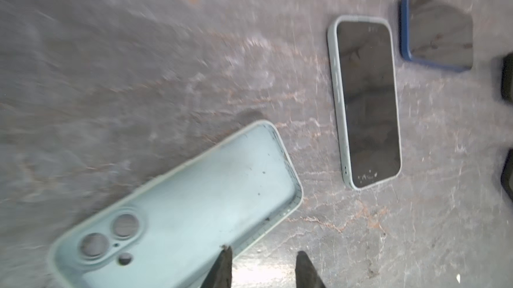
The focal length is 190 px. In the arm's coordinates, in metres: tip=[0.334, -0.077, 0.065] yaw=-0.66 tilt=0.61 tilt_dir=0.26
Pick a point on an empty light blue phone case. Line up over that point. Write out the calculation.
Empty light blue phone case: pixel (190, 214)
Spot straight below the gripper: (232, 220)
Gap right in the image ≈ -0.030 m
Gap up in the image ≈ 0.007 m
Image right, in the arm's axes = (cos(yaw), sin(yaw)) = (cos(-0.66), sin(-0.66)) = (0.790, -0.613)
Image up, in the arm's axes = (-sin(yaw), cos(yaw)) = (0.613, 0.790)
Move = gap right × image right + gap up × image up = -0.030 × (0.790, -0.613) + 0.007 × (0.613, 0.790) = (-0.019, 0.024) m
Target = tip + move = (0.334, -0.077) + (-0.019, 0.024) = (0.315, -0.053) m
Length of the move = √((-0.019)² + 0.024²) = 0.031 m
Lined up before moving (within 0.02 m)? 0.031 ≥ 0.02, so no
